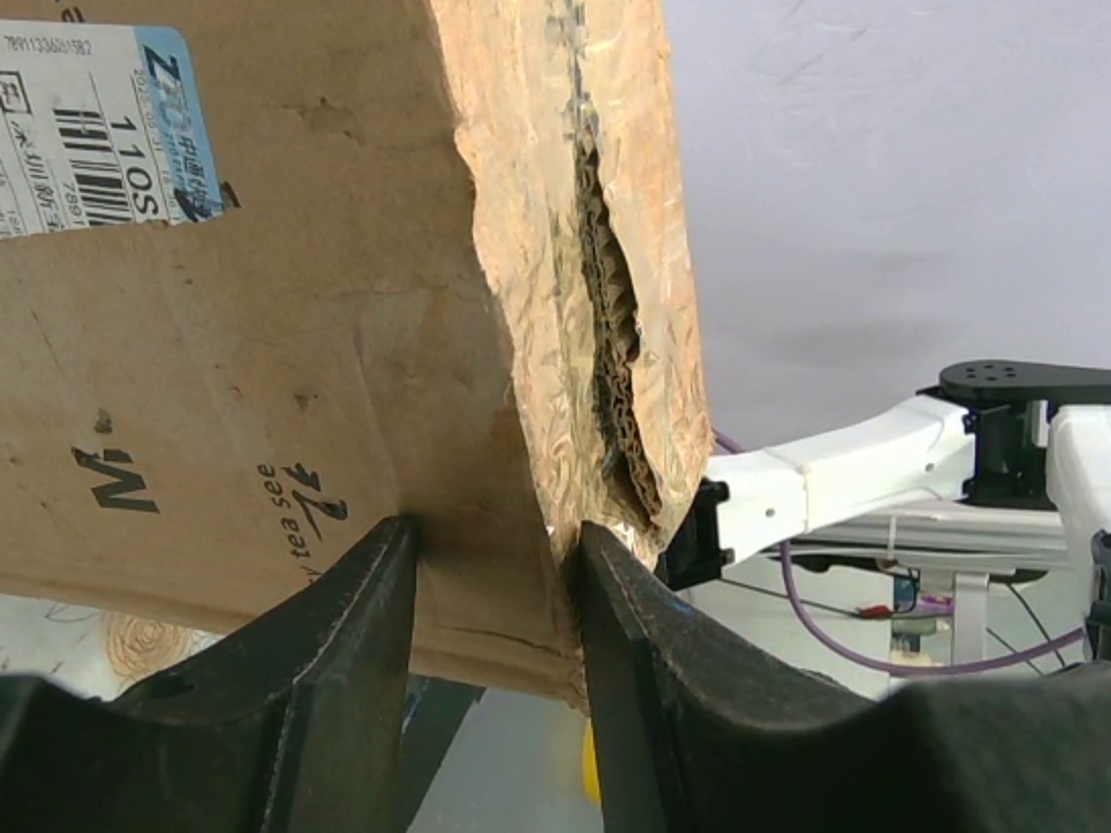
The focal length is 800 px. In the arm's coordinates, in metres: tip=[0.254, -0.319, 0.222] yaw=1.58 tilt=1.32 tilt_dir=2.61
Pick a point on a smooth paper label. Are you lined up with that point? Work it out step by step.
Smooth paper label: pixel (13, 129)
Where the gripper would land if lowered straight down: (152, 530)
Offset right in the picture ≈ -0.060 m
Offset up in the picture ≈ 0.066 m
Picture right, in the arm's axes = (cos(yaw), sin(yaw)) = (cos(1.58), sin(1.58)) = (-0.009, 1.000)
Picture up, in the arm's axes = (-sin(yaw), cos(yaw)) = (-1.000, -0.009)
Move = offset right × picture right + offset up × picture up = -0.060 × (-0.009, 1.000) + 0.066 × (-1.000, -0.009) = (-0.065, -0.061) m
Goal = tip + move = (0.254, -0.319) + (-0.065, -0.061) = (0.189, -0.380) m
Length of the move = √((-0.065)² + (-0.061)²) = 0.089 m
Lined up (within 0.02 m)? 0.089 ≥ 0.02, so no
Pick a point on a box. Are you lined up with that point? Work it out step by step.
Box: pixel (431, 311)
Where the gripper would land if lowered straight down: (152, 530)
Offset right in the picture ≈ -0.038 m (as if seen from straight overhead; perspective puts the point's pixel right of the landing spot)
Offset up in the picture ≈ 0.033 m
Picture right, in the arm's axes = (cos(yaw), sin(yaw)) = (cos(1.58), sin(1.58)) = (-0.009, 1.000)
Picture up, in the arm's axes = (-sin(yaw), cos(yaw)) = (-1.000, -0.009)
Move = offset right × picture right + offset up × picture up = -0.038 × (-0.009, 1.000) + 0.033 × (-1.000, -0.009) = (-0.033, -0.038) m
Goal = tip + move = (0.254, -0.319) + (-0.033, -0.038) = (0.221, -0.357) m
Length of the move = √((-0.033)² + (-0.038)²) = 0.050 m
Lined up (within 0.02 m)? 0.050 ≥ 0.02, so no
